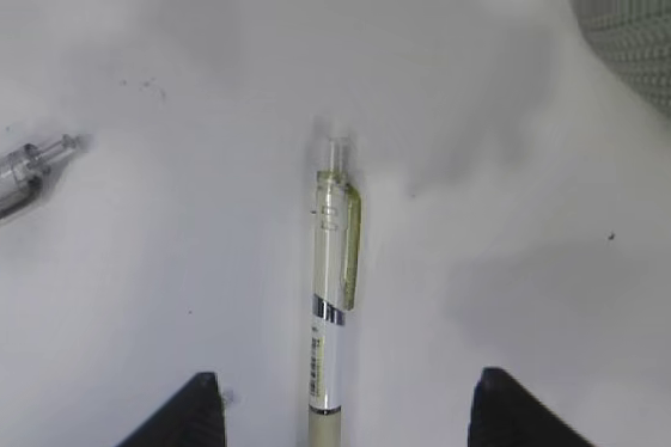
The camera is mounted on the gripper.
Prompt: Imagine someone sliding the cream pen at (330, 359) over to the basket at (670, 59). Right or left, in the image?
Response: right

Prompt: Starting at the cream pen at (330, 359) in the picture, would you move down or up to reach the basket at (670, 59)?
Response: up

Prompt: Would a 4 cm advance of the gripper leave its fingertips short of the spot where they're even with the basket at (670, 59)? (Y/N)
Response: Y

Prompt: Quick check: if the gripper pushes 10 cm straight ahead, do the fingertips stop short of the cream pen at (330, 359)? (Y/N)
Response: N

